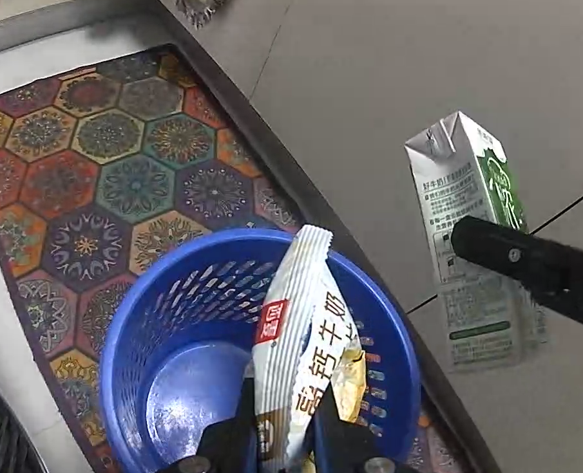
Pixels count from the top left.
Could you estimate how far the surface at [571, 436] is from the camera? Roughly is fine. Spell it out. -> Three hundred forty-eight millimetres
I want to know how far the surface at [460, 51] is from the camera. Roughly is fine. Spell it out. -> Three hundred thirty-four millimetres
in the picture how much farther away the surface at [205, 224] is than the surface at [60, 342]
Roughly is fine. Spell it out. -> One hundred seventy-five millimetres
Report the depth value at the surface at [95, 399]. Roughly is fine. Spell it out. -> Four hundred thirty-two millimetres
